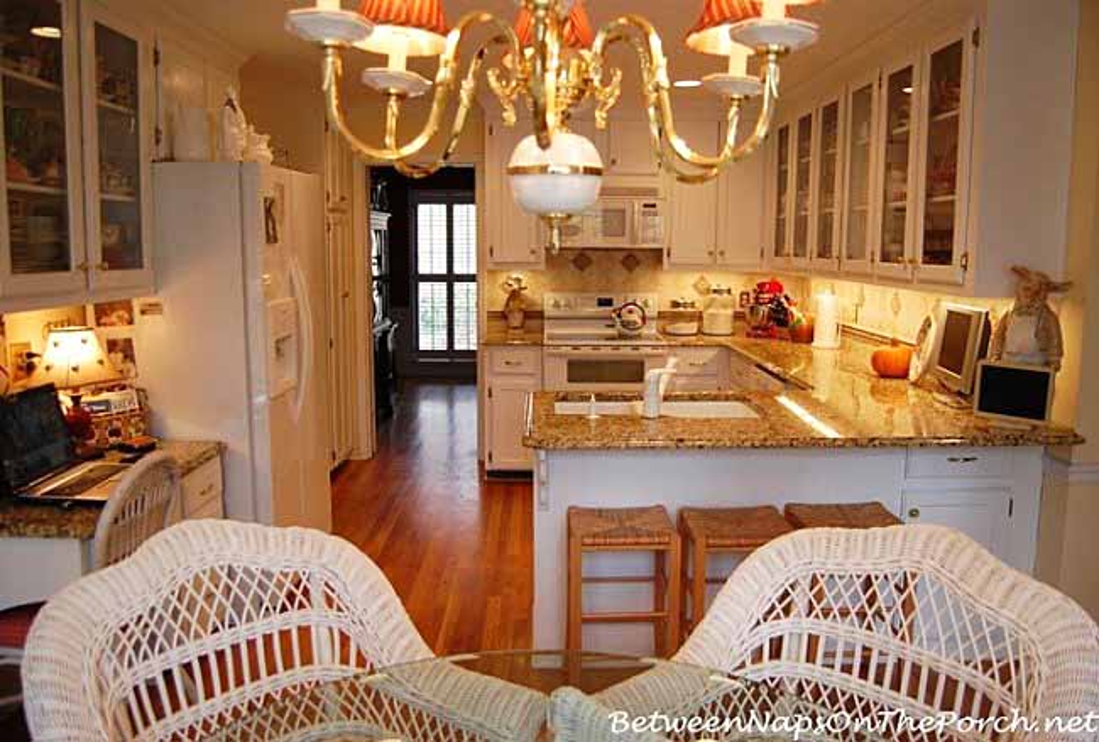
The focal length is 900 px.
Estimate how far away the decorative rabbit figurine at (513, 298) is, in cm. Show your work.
Opposite edges: (516, 275), (513, 329)
True span ≈ 37.7 cm
Span in the image = √((516 − 513)² + (329 − 275)²) = 54 px
Depth = focal length × true span ÷ span in the image = 900 × 37.7 ÷ 54 = 628.3 cm
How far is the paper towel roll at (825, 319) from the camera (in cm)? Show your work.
Opposite edges: (828, 290), (825, 349)
True span ≈ 34.5 cm
Span in the image = √((828 − 825)² + (349 − 290)²) = 59 px
Depth = focal length × true span ÷ span in the image = 900 × 34.5 ÷ 59 = 526.3 cm
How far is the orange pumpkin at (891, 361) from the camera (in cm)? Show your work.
Opposite edges: (870, 360), (911, 360)
True span ≈ 19.6 cm
Span in the image = 911 − 870 = 41 px
Depth = focal length × true span ÷ span in the image = 900 × 19.6 ÷ 41 = 430.2 cm
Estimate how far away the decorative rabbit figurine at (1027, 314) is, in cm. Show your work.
Opposite edges: (1040, 271), (1023, 366)
True span ≈ 34.2 cm
Span in the image = √((1040 − 1023)² + (366 − 271)²) = 97 px
Depth = focal length × true span ÷ span in the image = 900 × 34.2 ÷ 97 = 317.3 cm
